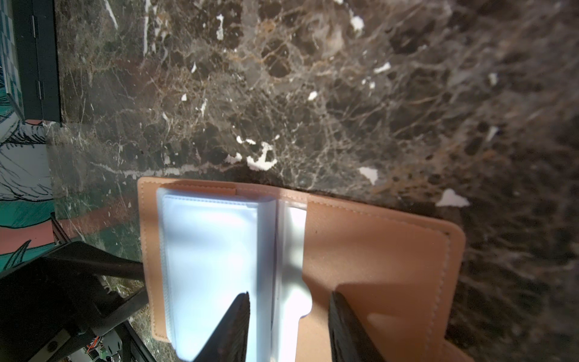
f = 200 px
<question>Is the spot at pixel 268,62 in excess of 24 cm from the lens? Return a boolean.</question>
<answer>False</answer>
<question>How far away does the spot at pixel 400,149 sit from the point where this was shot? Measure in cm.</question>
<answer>Roughly 7.7 cm.</answer>
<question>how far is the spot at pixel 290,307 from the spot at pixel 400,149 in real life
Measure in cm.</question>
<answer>About 9.0 cm, straight-line.</answer>
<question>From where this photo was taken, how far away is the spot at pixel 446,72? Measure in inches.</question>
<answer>The depth is 2.7 in.</answer>
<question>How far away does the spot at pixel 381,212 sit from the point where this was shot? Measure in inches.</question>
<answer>It's 3.2 in away.</answer>
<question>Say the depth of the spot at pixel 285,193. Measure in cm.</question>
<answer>Roughly 10.4 cm from the viewpoint.</answer>
